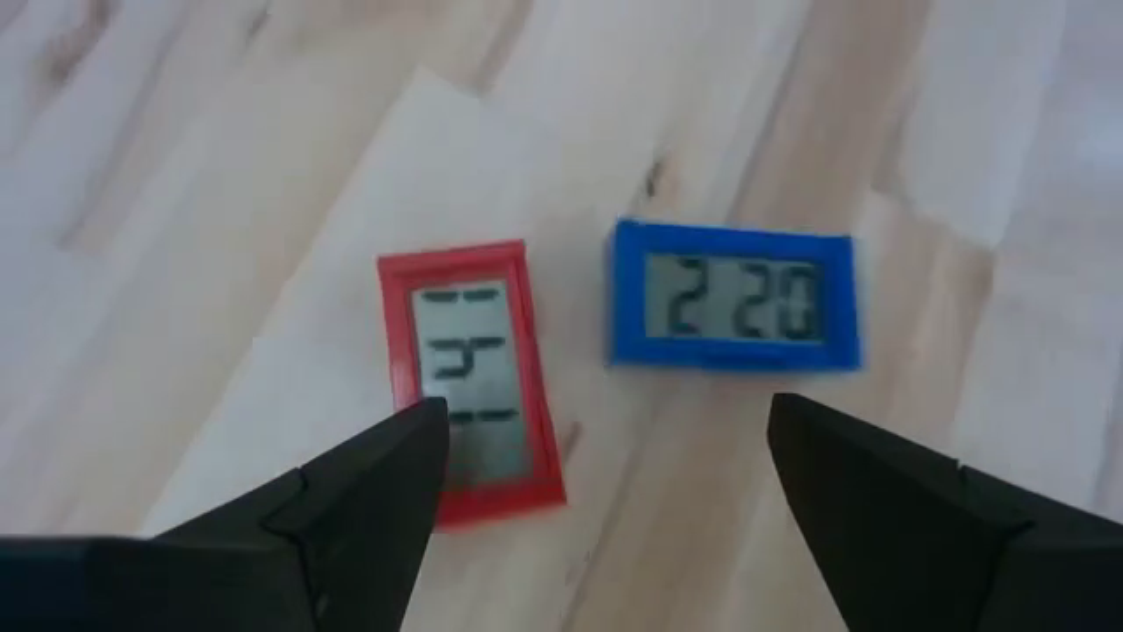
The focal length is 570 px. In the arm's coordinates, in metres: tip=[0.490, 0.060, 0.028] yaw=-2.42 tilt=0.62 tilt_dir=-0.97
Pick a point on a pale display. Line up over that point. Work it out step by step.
Pale display: at (462, 313)
Spot straight below the gripper: (593, 434)
Offset right in the picture ≈ -0.033 m
Offset up in the picture ≈ 0.028 m
Picture right, in the arm's axes = (cos(yaw), sin(yaw)) = (cos(-2.42), sin(-2.42)) = (-0.751, -0.661)
Picture up, in the arm's axes = (-sin(yaw), cos(yaw)) = (0.661, -0.751)
Move = offset right · picture right + offset up · picture up = -0.033 · (-0.751, -0.661) + 0.028 · (0.661, -0.751) = (0.043, 0.001) m
New position = tip + move = (0.490, 0.060) + (0.043, 0.001) = (0.533, 0.061) m
Distance to move = √(0.043² + 0.001²) = 0.043 m
Lined up before the move (within 0.02 m)? 0.043 ≥ 0.02, so no
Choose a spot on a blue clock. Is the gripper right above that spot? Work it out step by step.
Blue clock: at (734, 301)
Spot straight below the gripper: (593, 434)
Offset right in the picture ≈ 0.033 m
Offset up in the picture ≈ 0.032 m
Picture right, in the arm's axes = (cos(yaw), sin(yaw)) = (cos(-2.42), sin(-2.42)) = (-0.751, -0.661)
Picture up, in the arm's axes = (-sin(yaw), cos(yaw)) = (0.661, -0.751)
Move = offset right · picture right + offset up · picture up = 0.033 · (-0.751, -0.661) + 0.032 · (0.661, -0.751) = (-0.004, -0.046) m
New position = tip + move = (0.490, 0.060) + (-0.004, -0.046) = (0.486, 0.014) m
Distance to move = √((-0.004)² + (-0.046)²) = 0.046 m
Lined up (within 0.02 m)? 0.046 ≥ 0.02, so no
